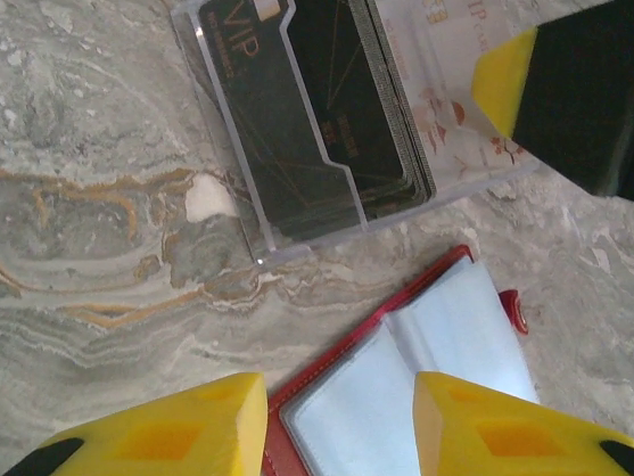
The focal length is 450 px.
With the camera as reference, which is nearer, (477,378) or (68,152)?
(68,152)

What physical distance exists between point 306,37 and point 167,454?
132 mm

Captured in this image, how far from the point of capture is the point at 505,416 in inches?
2.71

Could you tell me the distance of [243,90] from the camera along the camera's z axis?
164 millimetres

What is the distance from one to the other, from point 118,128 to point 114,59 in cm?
2.5

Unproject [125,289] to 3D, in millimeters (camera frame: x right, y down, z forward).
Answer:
(-61, 16, 144)

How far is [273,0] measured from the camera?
0.506ft

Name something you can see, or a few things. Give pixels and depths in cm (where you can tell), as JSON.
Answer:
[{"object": "dark card", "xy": [318, 104], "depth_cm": 15.4}, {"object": "clear box", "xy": [220, 138]}, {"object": "card holder", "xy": [464, 343], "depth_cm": 21.5}]

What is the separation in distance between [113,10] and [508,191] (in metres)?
0.25

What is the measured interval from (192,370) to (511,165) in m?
0.15

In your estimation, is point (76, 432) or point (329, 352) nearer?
point (76, 432)

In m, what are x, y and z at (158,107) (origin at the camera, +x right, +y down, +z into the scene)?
(-0.056, -0.047, 0.160)

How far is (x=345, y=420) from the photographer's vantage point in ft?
0.57

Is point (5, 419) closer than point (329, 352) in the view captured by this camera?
Yes

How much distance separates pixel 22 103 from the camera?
13.5 cm

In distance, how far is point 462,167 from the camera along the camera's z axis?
0.633ft

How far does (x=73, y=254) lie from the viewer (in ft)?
0.45

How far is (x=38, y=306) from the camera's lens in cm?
12.9
